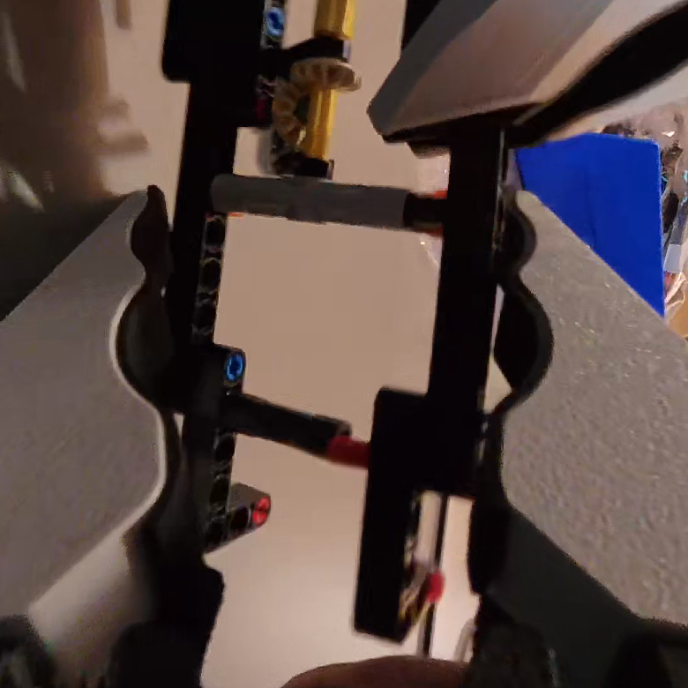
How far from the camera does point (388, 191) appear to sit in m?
0.110

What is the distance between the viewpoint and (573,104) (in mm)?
105

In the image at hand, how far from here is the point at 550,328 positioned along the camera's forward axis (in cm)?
9.5

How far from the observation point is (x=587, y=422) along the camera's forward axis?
8.3 cm

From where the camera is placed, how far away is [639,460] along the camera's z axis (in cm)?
7.9

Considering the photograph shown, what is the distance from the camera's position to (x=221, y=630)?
181 mm

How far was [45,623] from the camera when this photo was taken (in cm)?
6.5

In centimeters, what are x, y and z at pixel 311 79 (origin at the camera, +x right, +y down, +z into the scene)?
(-0.5, -4.5, 11.4)

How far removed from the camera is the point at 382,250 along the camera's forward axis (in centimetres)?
27.8

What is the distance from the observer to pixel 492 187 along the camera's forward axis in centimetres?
10.4
